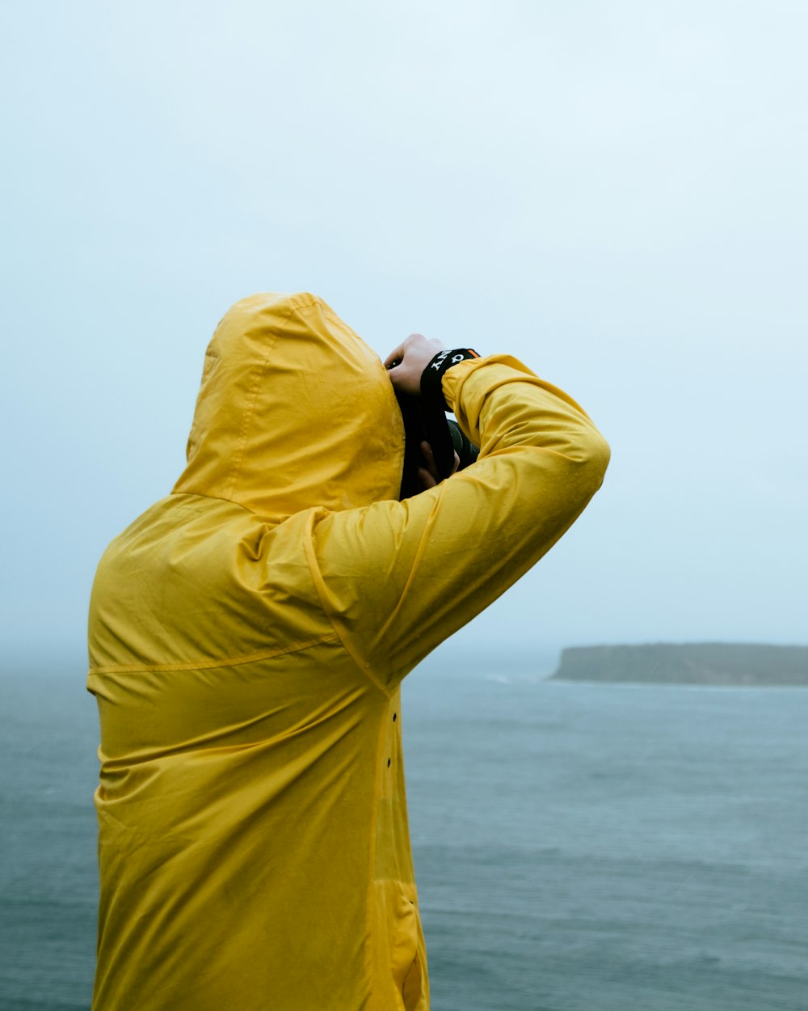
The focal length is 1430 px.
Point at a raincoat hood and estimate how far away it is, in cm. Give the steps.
Position in the image: (292, 412)
Endpoints: (237, 302), (342, 509)
Span in the image = sqrt((342 - 237)^2 + (509 - 302)^2) = 232 px
True span ≈ 32.8 cm
Depth = focal length * true span / span in the image = 1430 * 32.8 / 232 = 202.2 cm
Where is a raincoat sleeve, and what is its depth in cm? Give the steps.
Position in the image: (459, 520)
Endpoints: (343, 644), (570, 399)
Span in the image = sqrt((570 - 343)^2 + (644 - 399)^2) = 334 px
True span ≈ 43.8 cm
Depth = focal length * true span / span in the image = 1430 * 43.8 / 334 = 187.5 cm
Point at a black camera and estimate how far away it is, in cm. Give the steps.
Position in the image: (436, 437)
Endpoints: (422, 399), (439, 480)
Span in the image = sqrt((439 - 422)^2 + (480 - 399)^2) = 83 px
True span ≈ 12.8 cm
Depth = focal length * true span / span in the image = 1430 * 12.8 / 83 = 220.5 cm
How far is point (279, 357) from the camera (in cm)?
202.1
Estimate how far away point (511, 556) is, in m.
1.87
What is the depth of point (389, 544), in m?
1.85
